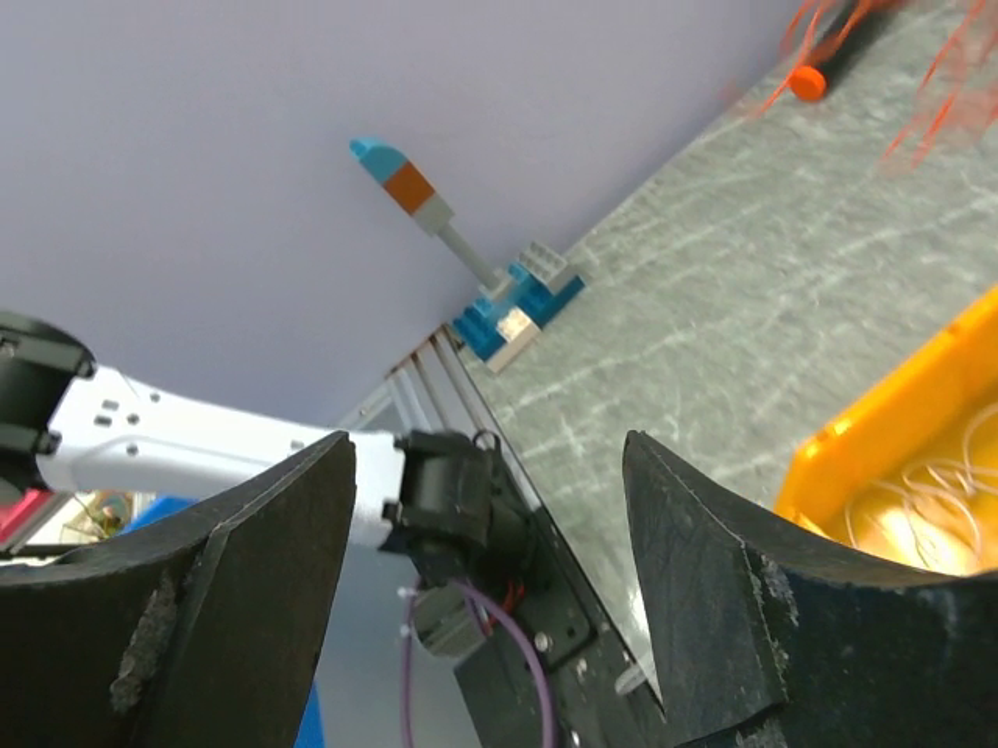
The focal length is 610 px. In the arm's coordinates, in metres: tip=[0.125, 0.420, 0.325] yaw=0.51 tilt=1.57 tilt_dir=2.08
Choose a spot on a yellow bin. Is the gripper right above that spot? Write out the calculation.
Yellow bin: at (881, 482)
Going straight down, the gripper lands at: (808, 689)
Offset right in the image ≈ 0.075 m
Offset up in the image ≈ 0.106 m
Image right, in the arm's axes = (cos(yaw), sin(yaw)) = (cos(0.51), sin(0.51)) = (0.873, 0.488)
Image up, in the arm's axes = (-sin(yaw), cos(yaw)) = (-0.488, 0.873)
Move = offset right × image right + offset up × image up = 0.075 × (0.873, 0.488) + 0.106 × (-0.488, 0.873) = (0.014, 0.129) m
New position = tip + move = (0.125, 0.420) + (0.014, 0.129) = (0.139, 0.549) m
Length of the move = √(0.014² + 0.129²) = 0.130 m
Lined up (within 0.02 m)? 0.130 ≥ 0.02, so no
